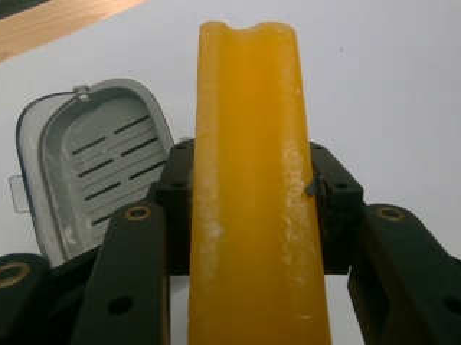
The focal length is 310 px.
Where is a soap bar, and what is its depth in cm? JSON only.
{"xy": [257, 305], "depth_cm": 6.9}
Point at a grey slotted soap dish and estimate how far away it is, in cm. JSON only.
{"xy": [92, 155], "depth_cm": 19.9}
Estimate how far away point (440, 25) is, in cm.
29.3
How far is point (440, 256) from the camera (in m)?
0.063
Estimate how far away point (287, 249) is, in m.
0.074
